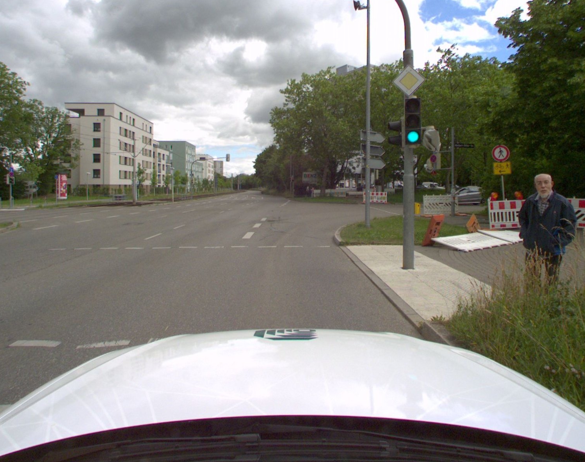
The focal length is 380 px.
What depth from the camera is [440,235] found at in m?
11.1

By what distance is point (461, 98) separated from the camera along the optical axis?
29.6 m

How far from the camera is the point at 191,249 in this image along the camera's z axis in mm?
9631

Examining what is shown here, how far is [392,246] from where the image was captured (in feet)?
32.1

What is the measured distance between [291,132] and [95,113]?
155ft

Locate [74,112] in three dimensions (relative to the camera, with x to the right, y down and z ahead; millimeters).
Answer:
(-43174, -23064, 71188)

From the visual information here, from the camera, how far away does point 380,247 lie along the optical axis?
9602 mm

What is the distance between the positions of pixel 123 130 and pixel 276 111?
4633 cm

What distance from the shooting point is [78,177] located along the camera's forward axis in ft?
229

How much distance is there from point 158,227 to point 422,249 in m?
10.4

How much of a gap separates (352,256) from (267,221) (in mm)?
8655

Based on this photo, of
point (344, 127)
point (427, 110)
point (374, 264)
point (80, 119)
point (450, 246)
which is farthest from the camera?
point (80, 119)

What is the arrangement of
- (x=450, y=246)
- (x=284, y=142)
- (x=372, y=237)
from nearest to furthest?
(x=450, y=246) < (x=372, y=237) < (x=284, y=142)

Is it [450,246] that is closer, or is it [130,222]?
[450,246]

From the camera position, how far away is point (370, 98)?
41.9ft

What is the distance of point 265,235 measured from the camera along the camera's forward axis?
12215 mm

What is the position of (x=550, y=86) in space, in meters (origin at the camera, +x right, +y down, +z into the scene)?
(8.94, -4.97, 12.96)

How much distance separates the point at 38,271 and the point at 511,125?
15855mm

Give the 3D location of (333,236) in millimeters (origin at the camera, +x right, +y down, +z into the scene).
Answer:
(1246, 136, 11796)

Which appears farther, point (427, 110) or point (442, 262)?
point (427, 110)

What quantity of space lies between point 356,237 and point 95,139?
7114cm

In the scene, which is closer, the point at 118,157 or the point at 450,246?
the point at 450,246

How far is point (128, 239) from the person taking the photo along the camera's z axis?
11648 millimetres
